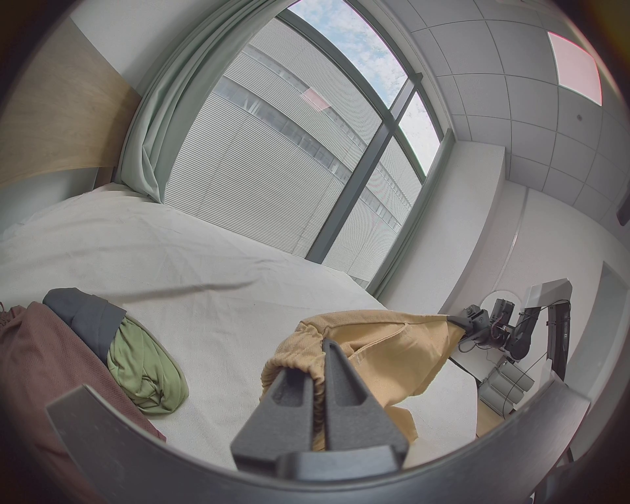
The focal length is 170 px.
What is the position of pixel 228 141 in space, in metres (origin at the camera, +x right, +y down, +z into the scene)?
(-0.527, -0.676, 0.859)

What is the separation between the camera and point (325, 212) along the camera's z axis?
151.4 cm

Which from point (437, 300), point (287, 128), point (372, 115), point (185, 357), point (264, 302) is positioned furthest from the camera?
point (437, 300)

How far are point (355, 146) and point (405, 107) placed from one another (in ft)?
2.631

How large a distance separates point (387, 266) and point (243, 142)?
192.4 centimetres

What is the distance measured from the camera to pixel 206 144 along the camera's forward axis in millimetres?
793

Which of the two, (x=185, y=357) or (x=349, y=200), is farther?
(x=349, y=200)

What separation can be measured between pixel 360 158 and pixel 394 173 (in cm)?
48.0

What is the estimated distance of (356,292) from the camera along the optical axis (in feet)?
4.143

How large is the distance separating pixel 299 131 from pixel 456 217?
1.988 meters

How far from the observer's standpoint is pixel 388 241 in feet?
6.719

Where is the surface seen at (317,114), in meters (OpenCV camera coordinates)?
(0.023, -1.054, 1.079)

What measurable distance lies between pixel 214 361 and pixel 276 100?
1377 mm

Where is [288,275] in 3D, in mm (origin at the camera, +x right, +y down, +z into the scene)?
(-131, 120, 861)

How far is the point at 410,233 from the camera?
1942mm

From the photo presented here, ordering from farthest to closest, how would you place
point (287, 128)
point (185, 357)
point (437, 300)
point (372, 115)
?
point (437, 300) → point (372, 115) → point (287, 128) → point (185, 357)

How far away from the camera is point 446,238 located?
5.625 feet

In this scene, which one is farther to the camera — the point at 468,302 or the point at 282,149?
the point at 468,302

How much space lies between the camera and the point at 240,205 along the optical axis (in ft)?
3.532

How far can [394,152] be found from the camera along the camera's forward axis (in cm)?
156.3

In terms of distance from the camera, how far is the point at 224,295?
436 mm

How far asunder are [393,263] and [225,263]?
1.941 meters

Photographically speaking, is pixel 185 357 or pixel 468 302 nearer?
pixel 185 357
